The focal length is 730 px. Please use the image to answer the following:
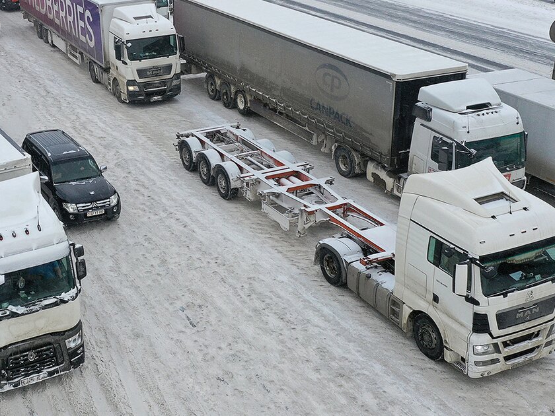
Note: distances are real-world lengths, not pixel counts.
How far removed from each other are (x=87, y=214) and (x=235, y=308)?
503cm

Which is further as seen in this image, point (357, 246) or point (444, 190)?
point (357, 246)

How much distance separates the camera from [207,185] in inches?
800

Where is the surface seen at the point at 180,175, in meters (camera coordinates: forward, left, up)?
(21.00, 2.76, 0.91)

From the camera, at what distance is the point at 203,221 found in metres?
18.3

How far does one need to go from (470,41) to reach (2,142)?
89.0ft

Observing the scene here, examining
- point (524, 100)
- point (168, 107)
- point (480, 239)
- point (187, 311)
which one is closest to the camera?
point (480, 239)

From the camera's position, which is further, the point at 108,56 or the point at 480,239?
the point at 108,56

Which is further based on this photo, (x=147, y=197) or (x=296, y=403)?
(x=147, y=197)

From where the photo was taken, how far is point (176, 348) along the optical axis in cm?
1355

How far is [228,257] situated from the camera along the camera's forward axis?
16.7m

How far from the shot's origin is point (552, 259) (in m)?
12.1

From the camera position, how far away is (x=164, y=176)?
20.9 metres

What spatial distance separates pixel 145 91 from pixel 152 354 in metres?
14.8

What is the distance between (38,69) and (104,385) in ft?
70.2

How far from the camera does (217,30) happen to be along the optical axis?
2616 centimetres

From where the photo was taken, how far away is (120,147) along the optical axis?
23.0 m

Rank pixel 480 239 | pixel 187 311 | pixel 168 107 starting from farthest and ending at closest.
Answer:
pixel 168 107 → pixel 187 311 → pixel 480 239

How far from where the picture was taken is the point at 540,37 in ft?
122

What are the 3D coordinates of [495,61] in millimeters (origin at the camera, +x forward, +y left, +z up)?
(32114, -9667, 6483)

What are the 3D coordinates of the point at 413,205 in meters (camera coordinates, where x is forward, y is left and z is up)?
(12.83, -2.40, 0.05)

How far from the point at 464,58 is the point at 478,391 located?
75.4 ft

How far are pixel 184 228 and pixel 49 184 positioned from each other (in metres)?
3.46
